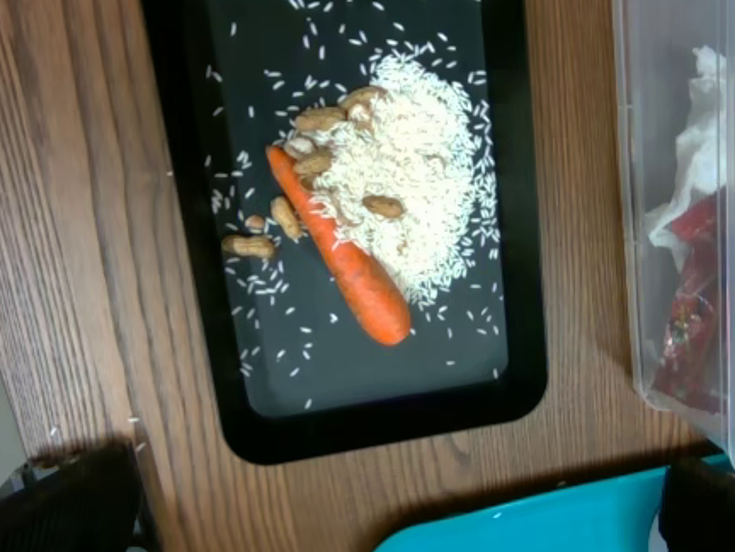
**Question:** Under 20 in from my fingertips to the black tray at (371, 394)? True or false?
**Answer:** True

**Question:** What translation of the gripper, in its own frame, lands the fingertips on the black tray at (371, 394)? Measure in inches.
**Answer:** 0.7 in left, 5.6 in down and 8.2 in forward

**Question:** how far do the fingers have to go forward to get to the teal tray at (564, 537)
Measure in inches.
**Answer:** About 7.9 in

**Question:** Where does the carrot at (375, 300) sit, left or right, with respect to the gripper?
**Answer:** Left

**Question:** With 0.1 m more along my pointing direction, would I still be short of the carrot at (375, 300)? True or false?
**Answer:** True

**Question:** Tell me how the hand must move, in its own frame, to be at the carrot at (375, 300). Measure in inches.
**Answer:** 0.6 in left, 2.9 in down and 8.1 in forward

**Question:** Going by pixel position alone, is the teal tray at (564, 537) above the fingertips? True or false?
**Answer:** False

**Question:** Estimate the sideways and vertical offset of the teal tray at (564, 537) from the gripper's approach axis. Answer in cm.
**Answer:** 11.6 cm right and 26.2 cm down

